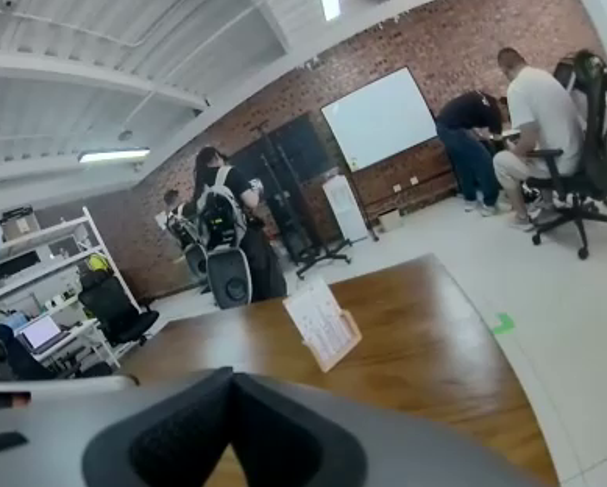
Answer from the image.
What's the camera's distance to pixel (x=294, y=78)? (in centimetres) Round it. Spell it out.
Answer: three hundred two centimetres
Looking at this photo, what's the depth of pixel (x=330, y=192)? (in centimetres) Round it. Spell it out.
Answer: three hundred centimetres
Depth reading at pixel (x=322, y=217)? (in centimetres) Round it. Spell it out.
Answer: three hundred forty-five centimetres
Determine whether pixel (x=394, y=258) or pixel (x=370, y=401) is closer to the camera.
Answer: pixel (x=370, y=401)
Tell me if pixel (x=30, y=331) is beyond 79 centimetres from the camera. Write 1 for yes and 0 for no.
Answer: 1
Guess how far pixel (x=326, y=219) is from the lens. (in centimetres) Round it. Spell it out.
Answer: three hundred forty-six centimetres
